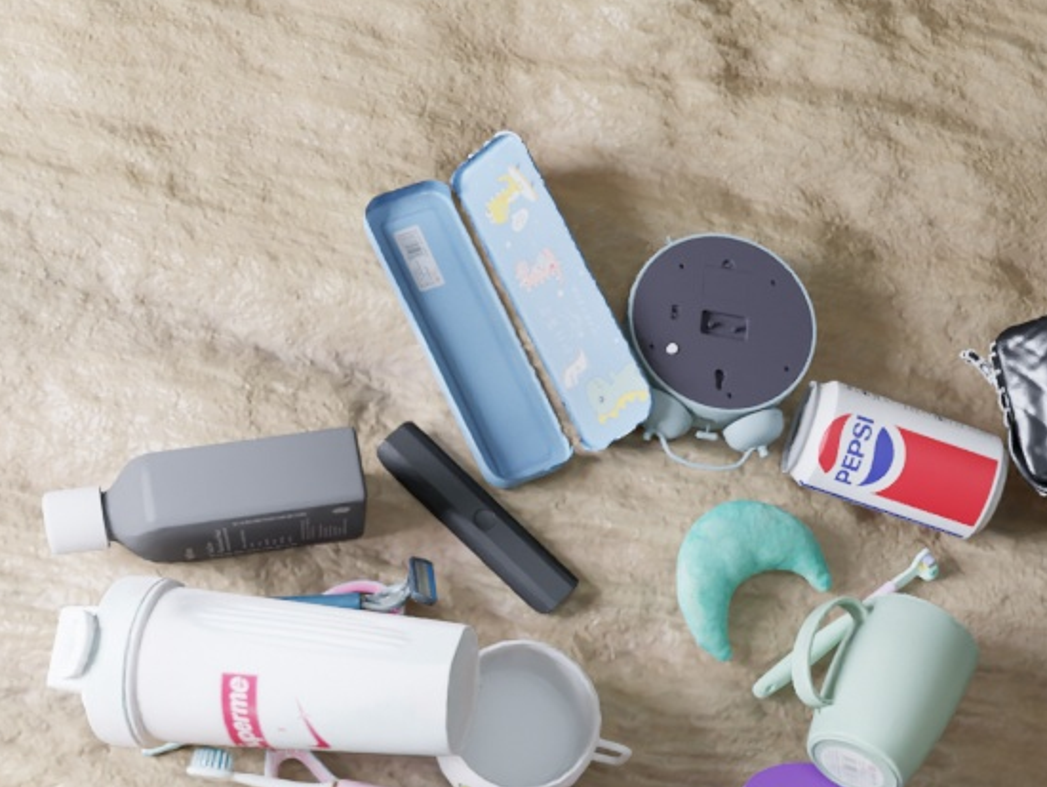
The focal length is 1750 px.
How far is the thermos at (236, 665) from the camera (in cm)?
94.7
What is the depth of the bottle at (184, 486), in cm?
100.1
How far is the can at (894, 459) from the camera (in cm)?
112.1
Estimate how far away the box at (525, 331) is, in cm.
110.0
